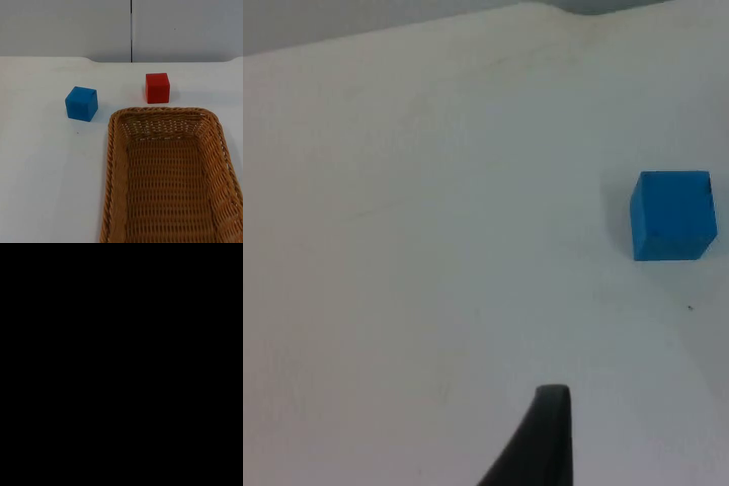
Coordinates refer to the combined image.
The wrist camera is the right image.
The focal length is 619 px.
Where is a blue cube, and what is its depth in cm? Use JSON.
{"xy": [673, 212], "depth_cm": 41.9}
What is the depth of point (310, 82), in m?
0.50
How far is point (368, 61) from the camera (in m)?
0.51
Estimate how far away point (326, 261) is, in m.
0.44
